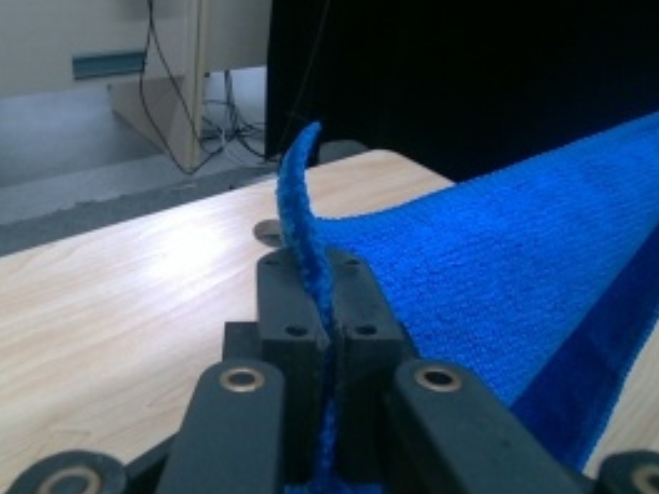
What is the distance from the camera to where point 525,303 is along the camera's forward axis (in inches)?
5.87

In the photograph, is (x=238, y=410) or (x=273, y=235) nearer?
(x=238, y=410)

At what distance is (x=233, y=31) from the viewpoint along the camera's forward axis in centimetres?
163.1

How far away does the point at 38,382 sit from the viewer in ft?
1.007

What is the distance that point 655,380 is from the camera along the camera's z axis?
43.5 cm

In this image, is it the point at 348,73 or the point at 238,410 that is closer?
the point at 238,410

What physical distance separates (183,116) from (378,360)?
1712 mm

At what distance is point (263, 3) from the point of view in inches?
65.00

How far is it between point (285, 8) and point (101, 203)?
746 mm

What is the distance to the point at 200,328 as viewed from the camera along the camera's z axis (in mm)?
374

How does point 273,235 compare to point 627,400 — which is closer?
point 627,400

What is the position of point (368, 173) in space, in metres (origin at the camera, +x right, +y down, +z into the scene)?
(0.041, -0.084, 0.632)

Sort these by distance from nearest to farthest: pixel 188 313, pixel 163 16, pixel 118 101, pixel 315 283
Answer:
pixel 315 283 → pixel 188 313 → pixel 163 16 → pixel 118 101

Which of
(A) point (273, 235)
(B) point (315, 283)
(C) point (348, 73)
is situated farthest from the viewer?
(C) point (348, 73)

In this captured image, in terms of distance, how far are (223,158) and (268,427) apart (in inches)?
73.44

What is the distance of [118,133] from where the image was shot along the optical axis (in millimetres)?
1871

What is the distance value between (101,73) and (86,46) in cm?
8.6

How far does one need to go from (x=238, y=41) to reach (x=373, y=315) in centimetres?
173.2

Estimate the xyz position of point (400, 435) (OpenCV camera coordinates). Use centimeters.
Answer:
(0.9, 2.3, 6.8)

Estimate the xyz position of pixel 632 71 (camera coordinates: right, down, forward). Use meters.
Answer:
(0.563, -0.331, 1.114)

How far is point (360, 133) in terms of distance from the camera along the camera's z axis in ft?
5.622

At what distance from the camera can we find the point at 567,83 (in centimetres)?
120.7

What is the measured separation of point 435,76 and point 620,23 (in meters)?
0.427
